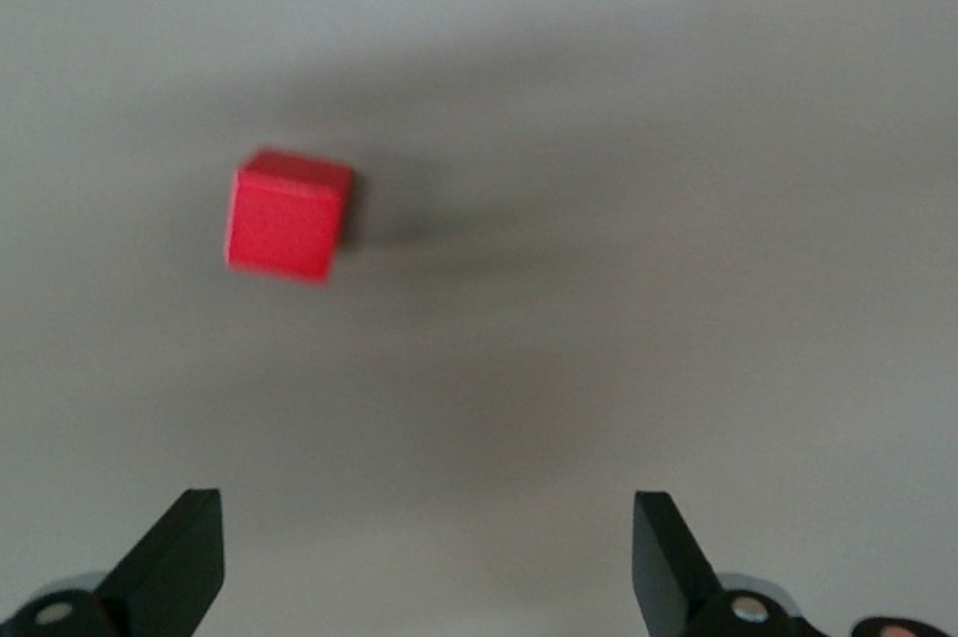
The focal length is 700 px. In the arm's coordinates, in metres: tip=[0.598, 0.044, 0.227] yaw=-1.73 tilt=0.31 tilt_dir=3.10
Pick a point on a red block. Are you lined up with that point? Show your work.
Red block: at (290, 198)
Spot straight below the gripper: (437, 193)
Offset right in the picture ≈ -0.067 m
Offset up in the picture ≈ 0.017 m
Picture right, in the arm's axes = (cos(yaw), sin(yaw)) = (cos(-1.73), sin(-1.73)) = (-0.159, -0.987)
Picture up, in the arm's axes = (-sin(yaw), cos(yaw)) = (0.987, -0.159)
Move = offset right × picture right + offset up × picture up = -0.067 × (-0.159, -0.987) + 0.017 × (0.987, -0.159) = (0.027, 0.063) m
New position = tip + move = (0.598, 0.044) + (0.027, 0.063) = (0.625, 0.107) m
Distance to move = √(0.027² + 0.063²) = 0.069 m
Lined up (within 0.02 m)? 0.069 ≥ 0.02, so no
